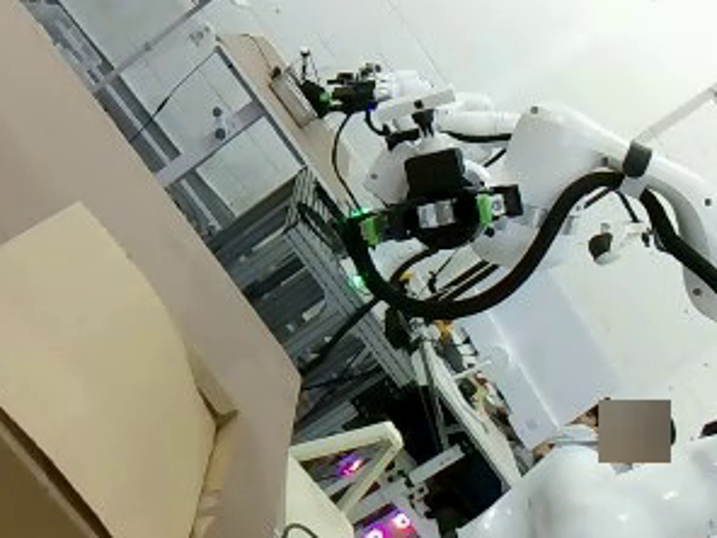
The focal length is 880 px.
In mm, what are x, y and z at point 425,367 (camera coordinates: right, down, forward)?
(208, 301, 2710)

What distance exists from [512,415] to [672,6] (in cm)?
226.6

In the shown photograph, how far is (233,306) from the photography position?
1.007m

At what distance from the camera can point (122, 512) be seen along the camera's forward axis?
0.376 metres

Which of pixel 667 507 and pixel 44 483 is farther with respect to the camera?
pixel 667 507

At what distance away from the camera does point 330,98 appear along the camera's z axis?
103.22 inches

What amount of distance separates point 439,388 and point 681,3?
2.396 metres

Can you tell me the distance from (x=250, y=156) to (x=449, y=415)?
5.302 ft

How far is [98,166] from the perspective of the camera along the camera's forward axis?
87.3 centimetres

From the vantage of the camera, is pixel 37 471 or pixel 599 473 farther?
pixel 599 473

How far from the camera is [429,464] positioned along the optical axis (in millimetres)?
2734

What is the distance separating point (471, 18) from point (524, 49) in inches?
11.11

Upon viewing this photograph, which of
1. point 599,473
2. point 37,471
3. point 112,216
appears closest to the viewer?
point 37,471

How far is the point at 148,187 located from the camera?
3.245ft

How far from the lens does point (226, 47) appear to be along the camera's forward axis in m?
2.276

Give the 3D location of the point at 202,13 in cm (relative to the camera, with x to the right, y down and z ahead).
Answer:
(-60.1, -102.0, 335.3)

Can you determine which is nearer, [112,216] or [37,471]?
[37,471]

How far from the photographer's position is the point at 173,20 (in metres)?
3.565

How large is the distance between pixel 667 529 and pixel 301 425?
189.5cm

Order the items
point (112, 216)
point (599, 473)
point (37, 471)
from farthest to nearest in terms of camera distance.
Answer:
point (599, 473), point (112, 216), point (37, 471)

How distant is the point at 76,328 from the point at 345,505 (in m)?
1.220

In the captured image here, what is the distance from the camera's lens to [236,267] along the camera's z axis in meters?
2.907

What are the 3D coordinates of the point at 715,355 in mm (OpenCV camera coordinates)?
(1706, 377, 3949)
